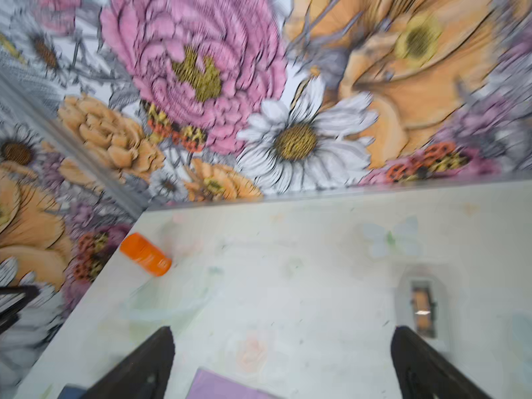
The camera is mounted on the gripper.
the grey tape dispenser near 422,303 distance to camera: 28.8 cm
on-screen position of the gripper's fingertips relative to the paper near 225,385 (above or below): above
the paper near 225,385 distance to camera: 35.6 cm
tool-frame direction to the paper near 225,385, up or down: down
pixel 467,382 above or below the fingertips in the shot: below
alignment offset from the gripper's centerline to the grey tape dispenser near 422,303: right: 18.3 cm / down: 14.2 cm
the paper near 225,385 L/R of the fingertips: left
